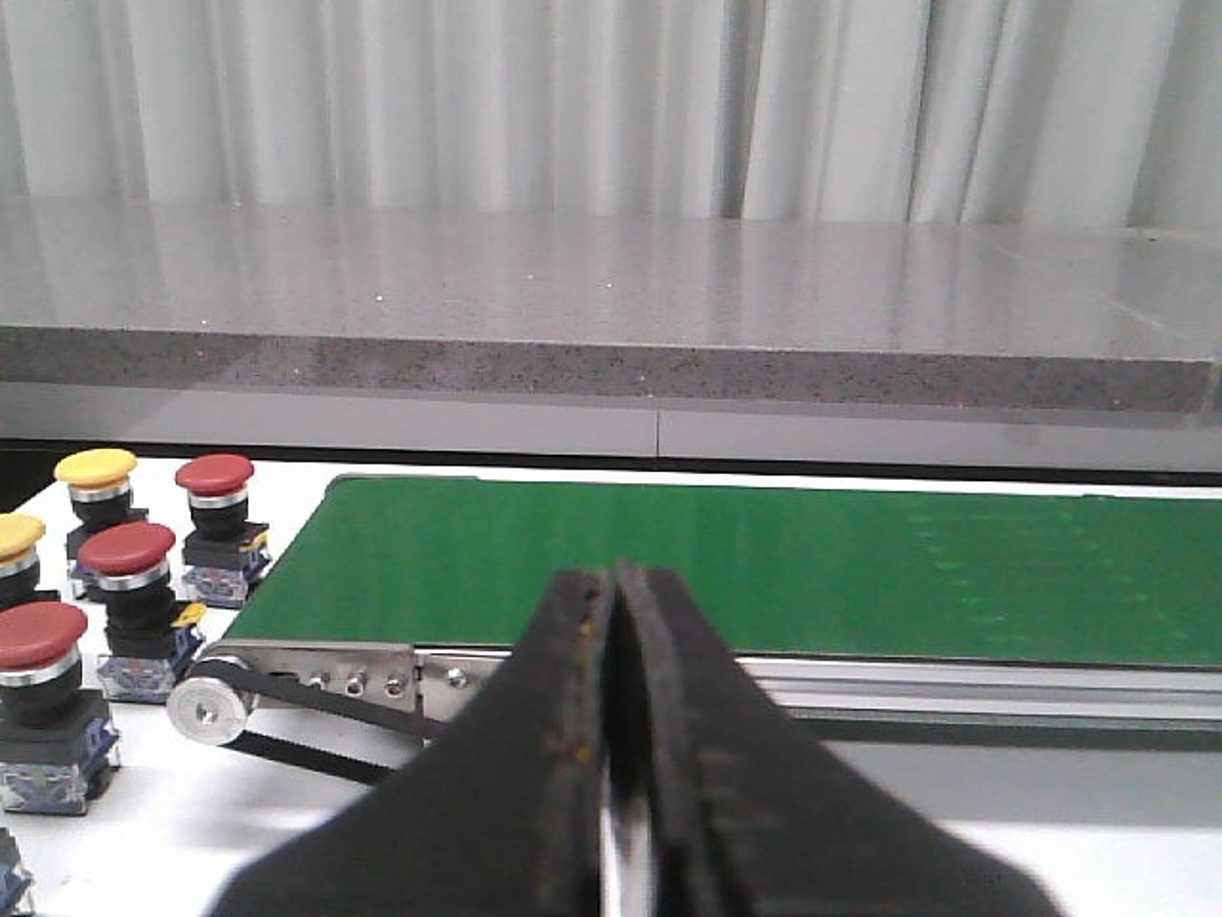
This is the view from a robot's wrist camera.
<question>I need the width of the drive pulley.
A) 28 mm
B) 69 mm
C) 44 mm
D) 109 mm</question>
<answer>A) 28 mm</answer>
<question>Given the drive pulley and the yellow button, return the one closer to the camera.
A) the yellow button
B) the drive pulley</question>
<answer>B) the drive pulley</answer>
